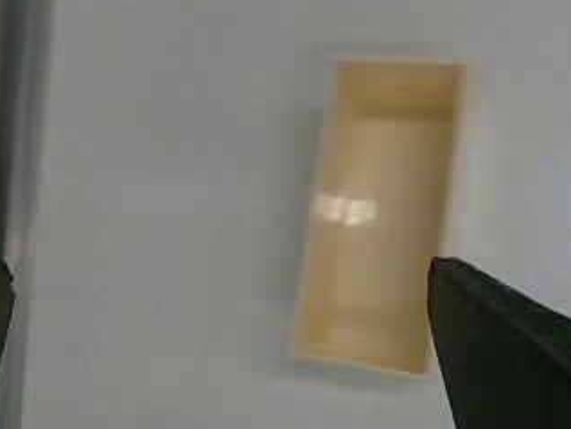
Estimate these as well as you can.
Point 131,51 sits 52.1 centimetres from the camera.
Point 518,413 appears at a camera distance of 10.5 centimetres.
In this photo, of point 320,385 and the metal rail at 24,113, the one closer to the camera is point 320,385.
